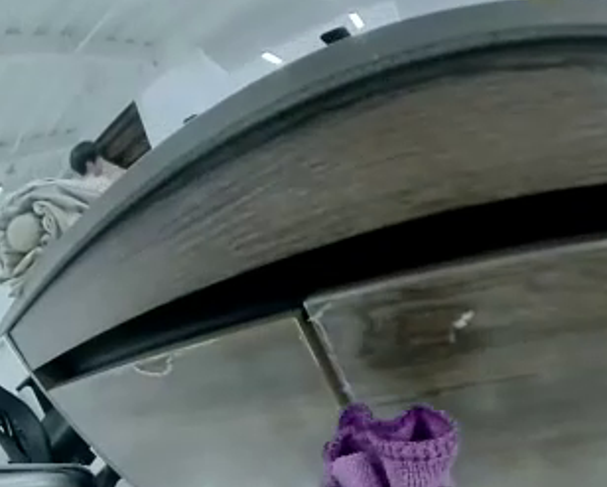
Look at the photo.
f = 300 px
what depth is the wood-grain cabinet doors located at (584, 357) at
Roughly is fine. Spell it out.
four inches
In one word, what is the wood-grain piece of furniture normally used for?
Storage
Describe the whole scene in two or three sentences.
A grey-brown wood-grain furniture unit fills most of the view, with a dark gap running between its upper panel and the two panels below. A purple ribbed knit item is at the bottom edge. At the left, a dark-haired person and a heap of beige fabric can be seen in a room with a pale ceiling.
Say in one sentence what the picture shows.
A tilted close-up of a grey-brown wood-grain piece of furniture with a purple knitted item in front of it and a room in the background.
